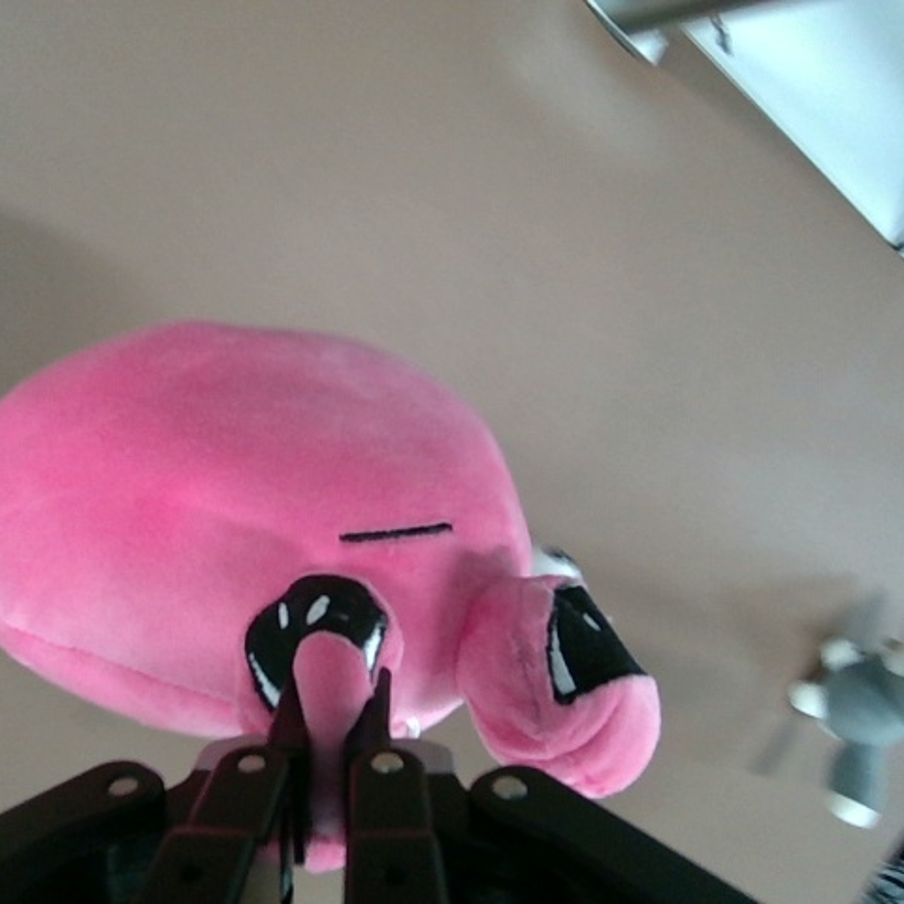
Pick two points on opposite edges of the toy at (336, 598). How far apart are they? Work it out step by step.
Physical span: about 17.7 cm
Endpoints: (27, 381), (611, 792)
Span in the image = sqrt((611 - 27)^2 + (792 - 381)^2) = 714 px
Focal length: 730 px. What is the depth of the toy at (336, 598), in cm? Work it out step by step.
Distance from the camera = focal length * physical span / span in the image = 730 * 17.7 / 714 = 18.1 cm
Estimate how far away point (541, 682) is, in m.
0.161
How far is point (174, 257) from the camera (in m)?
0.470
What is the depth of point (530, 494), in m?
0.650
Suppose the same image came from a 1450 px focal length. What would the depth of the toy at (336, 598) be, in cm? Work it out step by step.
Distance from the camera = focal length * physical span / span in the image = 1450 * 17.7 / 714 = 35.9 cm
